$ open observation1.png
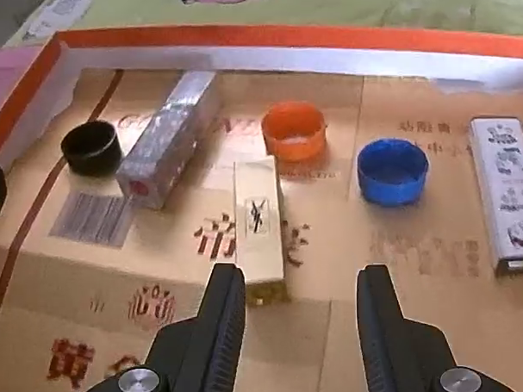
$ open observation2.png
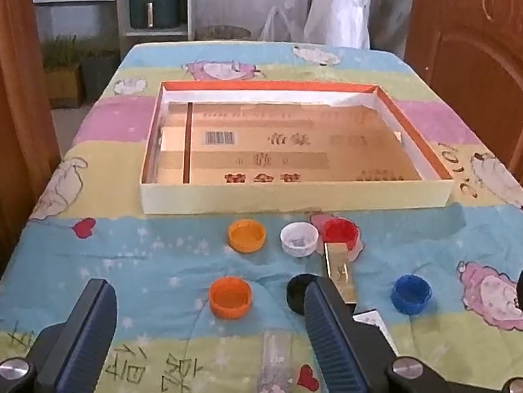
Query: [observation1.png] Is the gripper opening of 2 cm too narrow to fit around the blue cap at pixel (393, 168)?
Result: yep
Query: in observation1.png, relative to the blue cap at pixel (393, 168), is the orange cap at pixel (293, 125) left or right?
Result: left
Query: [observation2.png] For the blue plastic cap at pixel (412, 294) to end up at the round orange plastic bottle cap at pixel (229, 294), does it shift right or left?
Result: left
